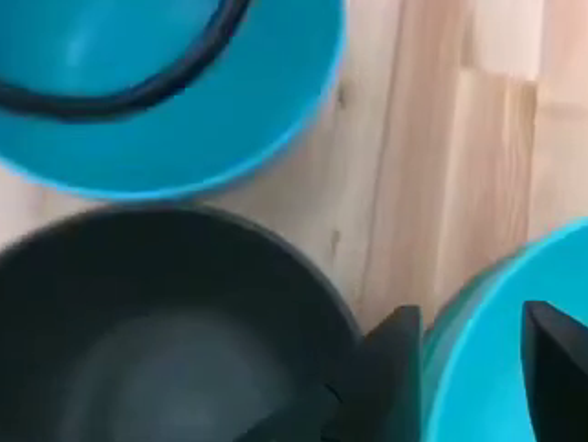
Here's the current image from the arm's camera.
point (484,198) further than 21 cm from cam
True or false? true
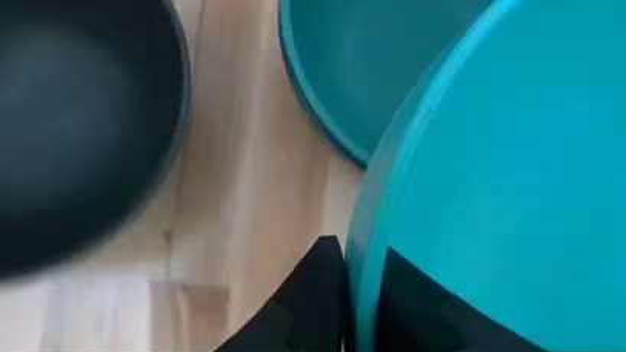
point (239,320) further than 10 cm from cam
True or false? true
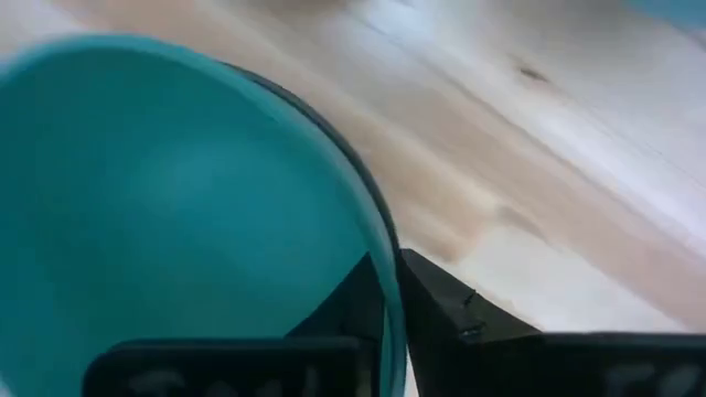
point (78,54) further than 20 cm from cam
True or false? false
